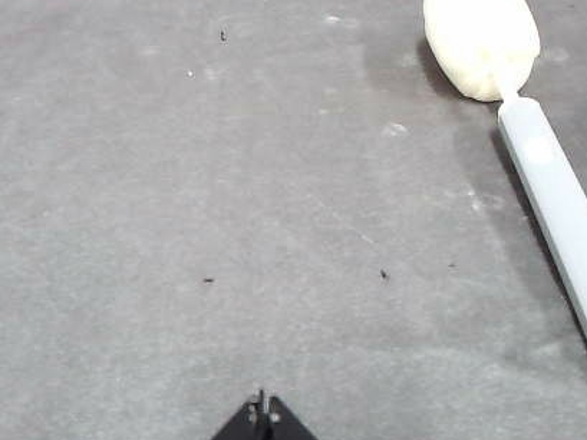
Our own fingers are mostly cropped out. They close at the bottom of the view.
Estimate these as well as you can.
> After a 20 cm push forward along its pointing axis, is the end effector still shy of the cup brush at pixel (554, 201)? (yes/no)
No.
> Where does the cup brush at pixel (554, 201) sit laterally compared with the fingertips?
About 11.7 cm right.
